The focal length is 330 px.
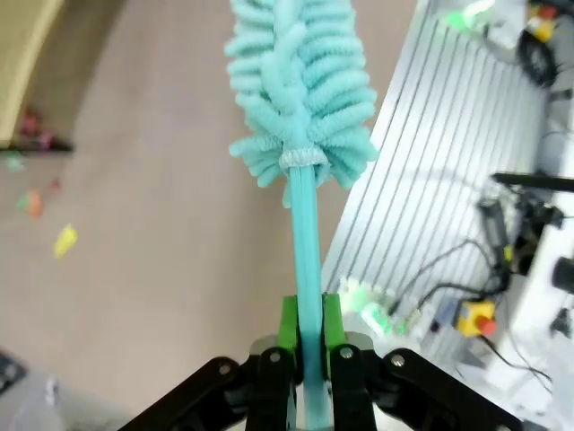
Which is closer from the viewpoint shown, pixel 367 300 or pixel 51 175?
pixel 51 175

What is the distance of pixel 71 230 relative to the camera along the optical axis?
0.400 meters

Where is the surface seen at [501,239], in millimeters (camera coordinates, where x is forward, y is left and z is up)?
(632, -481, -41)

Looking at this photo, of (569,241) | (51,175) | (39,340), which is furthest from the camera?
(569,241)

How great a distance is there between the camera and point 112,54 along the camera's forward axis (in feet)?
1.208

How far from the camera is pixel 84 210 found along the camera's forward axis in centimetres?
40.1

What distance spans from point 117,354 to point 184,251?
0.215m

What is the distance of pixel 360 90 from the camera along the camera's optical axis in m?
0.118

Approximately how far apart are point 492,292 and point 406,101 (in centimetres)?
49.6

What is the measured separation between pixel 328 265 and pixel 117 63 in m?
0.498

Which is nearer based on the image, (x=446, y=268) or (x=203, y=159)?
(x=203, y=159)

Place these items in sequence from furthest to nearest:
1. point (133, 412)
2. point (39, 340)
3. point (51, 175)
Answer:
1. point (133, 412)
2. point (39, 340)
3. point (51, 175)

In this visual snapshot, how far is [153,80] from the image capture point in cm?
38.6

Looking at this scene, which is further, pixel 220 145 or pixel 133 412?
pixel 133 412

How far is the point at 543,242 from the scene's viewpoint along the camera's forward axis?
0.583m

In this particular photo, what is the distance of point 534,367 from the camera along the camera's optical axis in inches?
22.30

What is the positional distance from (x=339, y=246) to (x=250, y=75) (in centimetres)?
51.4

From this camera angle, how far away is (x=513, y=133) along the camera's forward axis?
0.632m

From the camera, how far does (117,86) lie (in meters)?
0.379

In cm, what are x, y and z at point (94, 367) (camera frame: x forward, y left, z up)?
(43.8, 32.7, -24.5)

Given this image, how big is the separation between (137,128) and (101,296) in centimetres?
25.1

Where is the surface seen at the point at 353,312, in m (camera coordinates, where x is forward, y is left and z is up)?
(0.624, -0.127, -0.182)

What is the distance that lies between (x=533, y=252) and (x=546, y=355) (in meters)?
0.249
